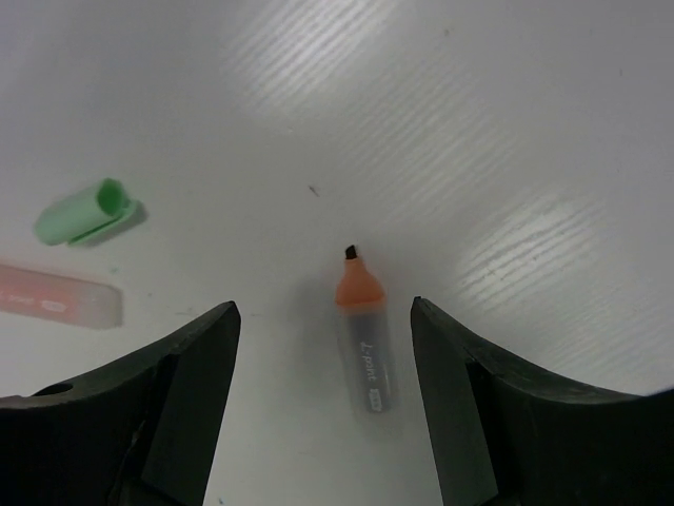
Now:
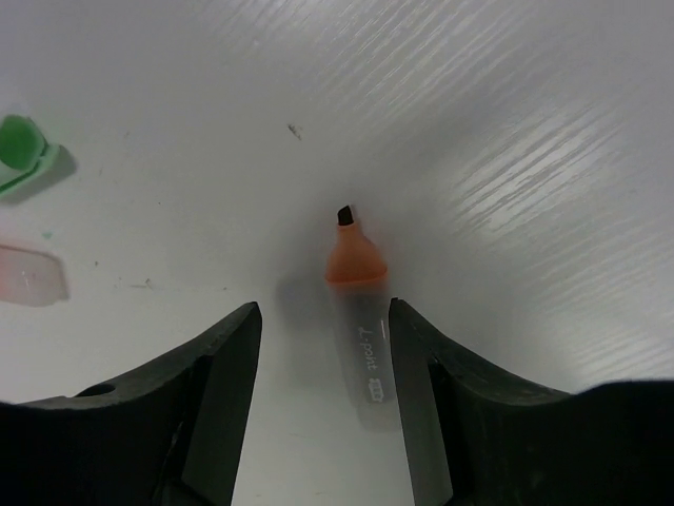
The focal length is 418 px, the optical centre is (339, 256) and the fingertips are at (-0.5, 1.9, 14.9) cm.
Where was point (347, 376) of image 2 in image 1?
[350, 387]
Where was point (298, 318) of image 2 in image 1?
[309, 337]
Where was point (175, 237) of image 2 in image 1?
[215, 272]
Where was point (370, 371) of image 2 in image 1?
[370, 382]
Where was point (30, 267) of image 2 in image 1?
[95, 296]
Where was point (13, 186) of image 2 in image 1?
[97, 231]
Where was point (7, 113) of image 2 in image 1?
[105, 176]
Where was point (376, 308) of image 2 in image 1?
[376, 326]
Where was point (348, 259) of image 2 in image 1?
[352, 286]
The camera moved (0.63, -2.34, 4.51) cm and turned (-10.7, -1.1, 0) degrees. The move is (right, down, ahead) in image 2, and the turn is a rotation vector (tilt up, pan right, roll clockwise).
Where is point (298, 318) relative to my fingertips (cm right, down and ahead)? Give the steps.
Same point in image 1: (309, 337)
Lens distortion: small
Corrected for the turn = (309, 337) rotated by (10.7, 1.1, 0) degrees = (318, 258)
Disparity in y = 258 - 318 = -60 px
Pixels from centre = 258 - 256 = 2 px
Depth = (focal length * move down - pixels from centre * move ahead) / disparity = (418 * (-2.34) - 2 * 4.51) / (-60) = (-978.12 - 9.02) / (-60) = -987.14 / (-60) = 16.5 cm
Right of the camera = (x - centre x) * depth / focal length = (298 - 339) * 16.5 / 418 = -1.6 cm
Down from the camera = (y - centre y) * depth / focal length = (318 - 256) * 16.5 / 418 = 2.4 cm
From the fingertips = (right, down, depth) - fingertips = (-1.6, 2.4, 16.5) - (-0.5, 1.9, 14.9) = (-1.1, 0.5, 1.6) cm
Between the fingers? maybe
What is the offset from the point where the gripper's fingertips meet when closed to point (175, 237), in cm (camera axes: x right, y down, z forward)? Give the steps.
Same point in image 1: (215, 272)
Lens distortion: small
Corrected for the turn = (215, 272) rotated by (10.7, 1.1, 0) degrees = (222, 194)
Disparity in x = 222 - 175 = 47 px
Pixels from centre = 222 - 339 = -117 px
Depth = (focal length * move right - pixels from centre * move ahead) / disparity = (418 * 0.63 - (-117) * 4.51) / 47 = (263.34 - (-527.67)) / 47 = 791.01 / 47 = 16.8 cm
Right of the camera = (x - centre x) * depth / focal length = (175 - 339) * 16.8 / 418 = -6.6 cm
Down from the camera = (y - centre y) * depth / focal length = (237 - 256) * 16.8 / 418 = -0.8 cm
From the fingertips = (right, down, depth) - fingertips = (-6.6, -0.8, 16.8) - (-0.5, 1.9, 14.9) = (-6.1, -2.7, 1.9) cm
Between the fingers? no
